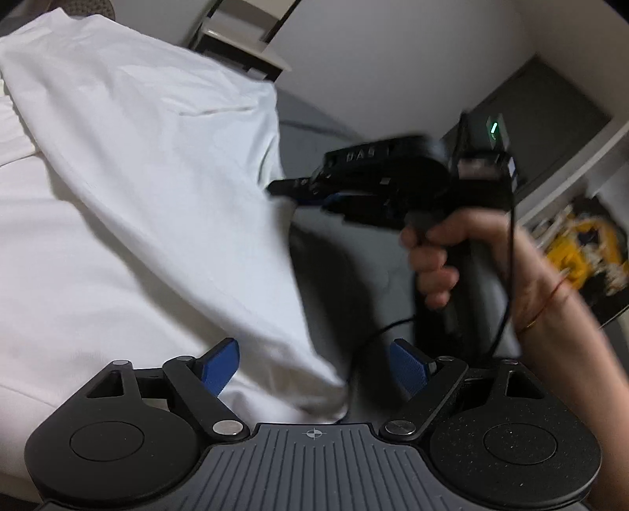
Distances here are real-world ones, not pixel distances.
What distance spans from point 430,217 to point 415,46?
201.2 centimetres

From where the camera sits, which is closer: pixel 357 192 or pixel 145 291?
pixel 145 291

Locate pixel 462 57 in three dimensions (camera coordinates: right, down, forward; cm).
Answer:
(111.7, -162.1, 157.5)

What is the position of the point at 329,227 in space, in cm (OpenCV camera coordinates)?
(1.4, -4.3, 29.2)

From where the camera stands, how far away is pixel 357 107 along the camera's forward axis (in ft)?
5.989

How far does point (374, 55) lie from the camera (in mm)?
1473

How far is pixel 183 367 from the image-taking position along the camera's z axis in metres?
0.088

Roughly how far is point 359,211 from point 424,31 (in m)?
2.022

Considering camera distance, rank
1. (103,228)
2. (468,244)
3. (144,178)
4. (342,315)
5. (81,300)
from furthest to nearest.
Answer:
1. (342,315)
2. (468,244)
3. (144,178)
4. (103,228)
5. (81,300)

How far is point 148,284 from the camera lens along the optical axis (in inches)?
5.24

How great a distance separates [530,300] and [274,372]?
0.188 meters

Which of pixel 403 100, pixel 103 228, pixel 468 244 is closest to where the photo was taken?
pixel 103 228

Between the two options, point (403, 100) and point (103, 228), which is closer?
point (103, 228)

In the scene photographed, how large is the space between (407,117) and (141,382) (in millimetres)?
2434

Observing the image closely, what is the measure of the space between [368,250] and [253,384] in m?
0.215

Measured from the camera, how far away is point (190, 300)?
141 millimetres

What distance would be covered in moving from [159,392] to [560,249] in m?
2.134

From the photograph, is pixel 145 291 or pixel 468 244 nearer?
pixel 145 291

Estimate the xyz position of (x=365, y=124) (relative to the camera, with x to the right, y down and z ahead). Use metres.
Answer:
(0.375, -1.096, 1.973)

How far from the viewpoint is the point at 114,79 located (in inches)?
6.75

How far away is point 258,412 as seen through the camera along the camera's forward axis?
131mm

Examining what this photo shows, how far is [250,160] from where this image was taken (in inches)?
9.86

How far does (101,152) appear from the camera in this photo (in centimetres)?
13.8
